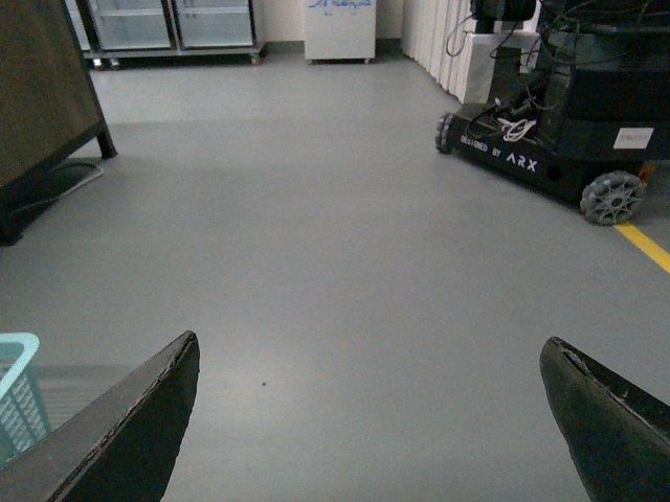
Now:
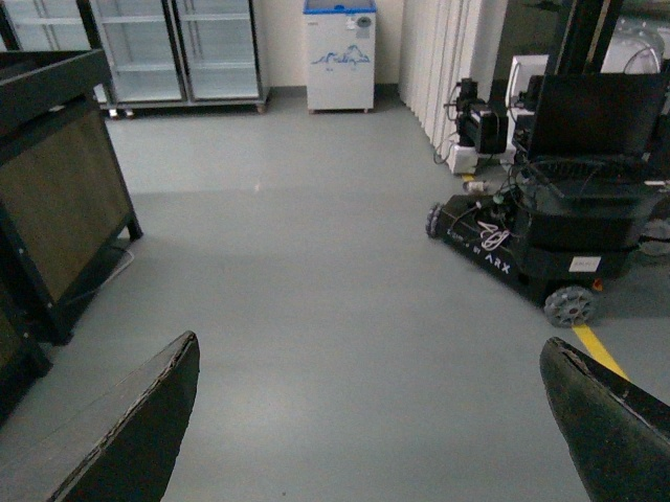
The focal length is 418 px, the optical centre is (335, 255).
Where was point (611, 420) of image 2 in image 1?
on the gripper
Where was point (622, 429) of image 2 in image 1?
on the gripper
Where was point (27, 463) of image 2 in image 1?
on the gripper
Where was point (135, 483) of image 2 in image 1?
on the gripper
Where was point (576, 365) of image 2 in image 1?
on the gripper
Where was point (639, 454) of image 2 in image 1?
on the gripper
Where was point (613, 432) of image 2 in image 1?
on the gripper
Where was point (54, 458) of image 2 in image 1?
on the gripper
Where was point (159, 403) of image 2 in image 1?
on the gripper
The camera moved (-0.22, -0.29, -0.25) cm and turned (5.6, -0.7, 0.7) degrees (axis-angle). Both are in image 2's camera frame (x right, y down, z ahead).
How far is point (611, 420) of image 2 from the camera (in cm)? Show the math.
In image 1: it moves with the camera, so can't triangulate
Depth by eye ≈ 7.7 cm
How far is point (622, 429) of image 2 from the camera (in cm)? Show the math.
In image 1: it moves with the camera, so can't triangulate
Depth by eye ≈ 7.5 cm
